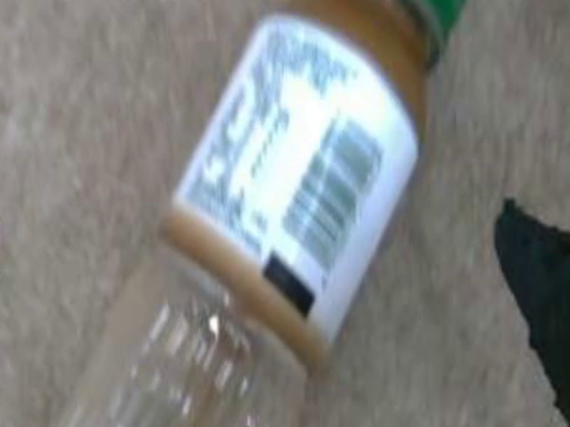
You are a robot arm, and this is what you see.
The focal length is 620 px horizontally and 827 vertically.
* **point <72, 387> z distance from camera (cm):** 18.3
* **dist point <381, 406> to point <12, 278> (cm):** 12.0
* **less depth (point <518, 47> vs point <539, 274>):** point <539, 274>
* **camera-to-point <381, 406> distance (cm):** 18.4
* **point <12, 278> depth (cm):** 19.2
